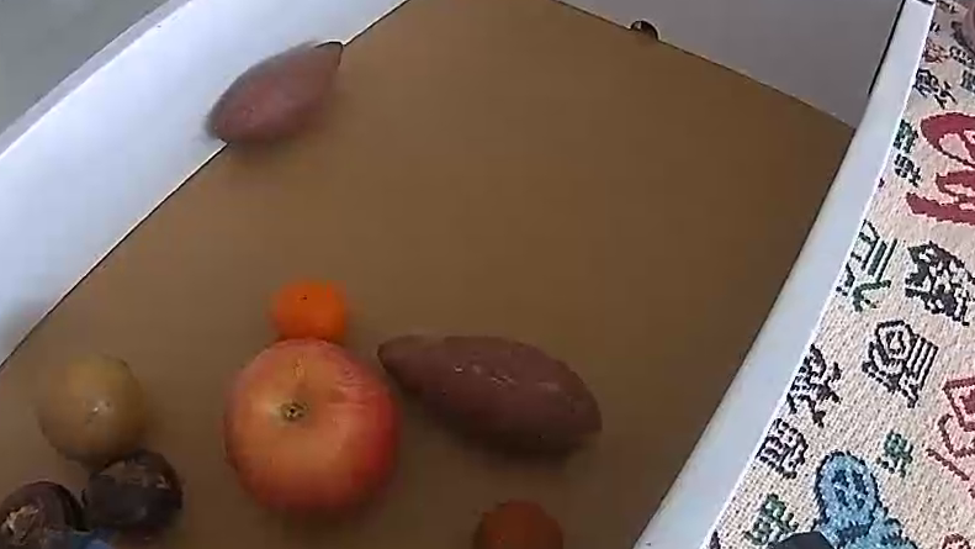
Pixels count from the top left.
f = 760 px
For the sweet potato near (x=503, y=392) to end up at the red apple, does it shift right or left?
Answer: Left.
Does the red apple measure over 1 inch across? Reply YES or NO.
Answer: YES.
